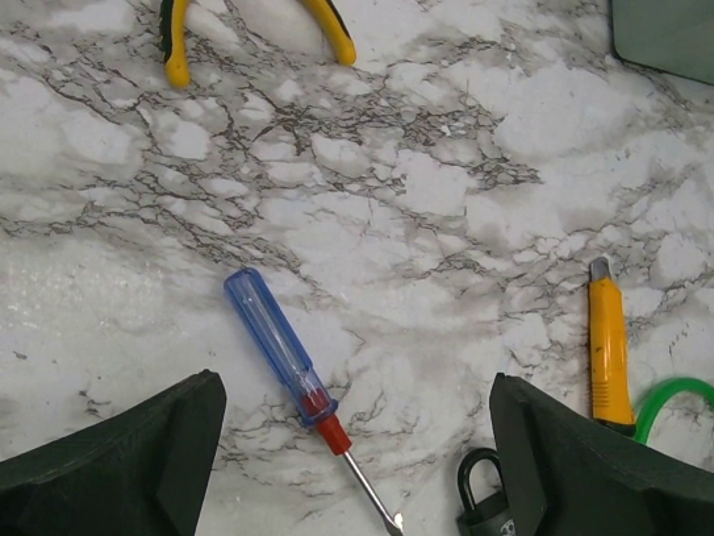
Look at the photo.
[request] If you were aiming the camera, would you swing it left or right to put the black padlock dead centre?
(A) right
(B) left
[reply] A
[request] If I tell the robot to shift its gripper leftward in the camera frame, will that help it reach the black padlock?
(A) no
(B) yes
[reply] A
